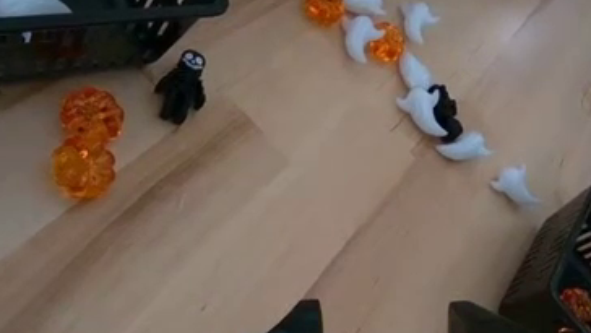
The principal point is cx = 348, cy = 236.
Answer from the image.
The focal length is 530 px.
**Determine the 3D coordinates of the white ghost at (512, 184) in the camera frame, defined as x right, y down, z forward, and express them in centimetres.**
(10.3, -3.2, 32.9)

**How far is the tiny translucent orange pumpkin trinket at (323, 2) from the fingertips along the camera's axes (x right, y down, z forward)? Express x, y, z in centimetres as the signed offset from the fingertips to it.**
(-2.4, -15.1, 18.7)

